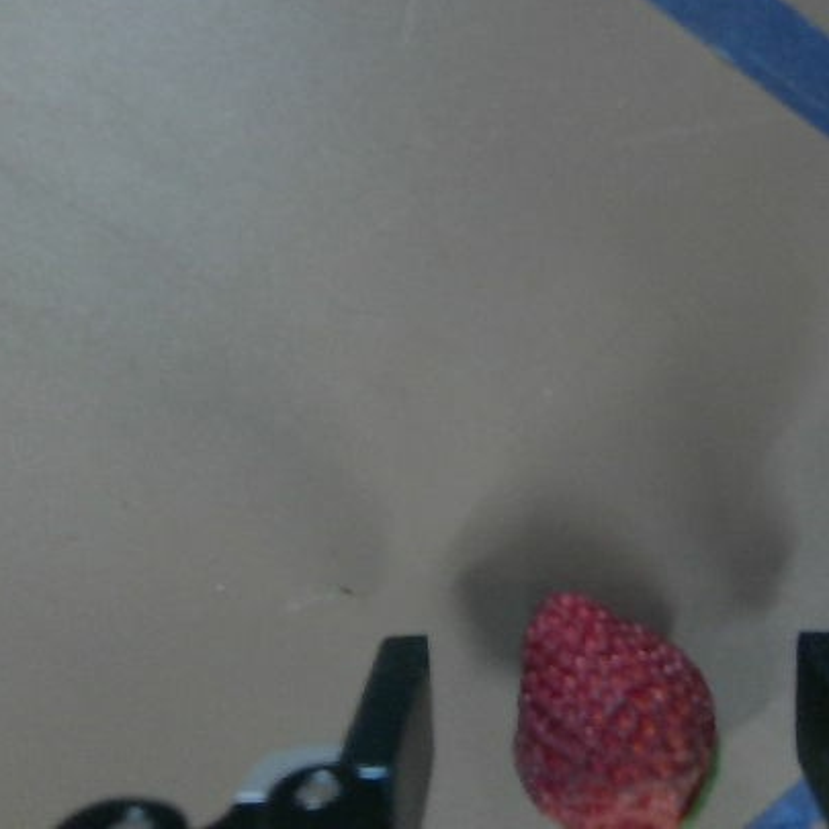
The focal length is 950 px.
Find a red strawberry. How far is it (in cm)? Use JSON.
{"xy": [615, 737], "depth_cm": 13.9}
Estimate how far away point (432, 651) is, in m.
0.17
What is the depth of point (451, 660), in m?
0.17
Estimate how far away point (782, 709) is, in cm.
16.7
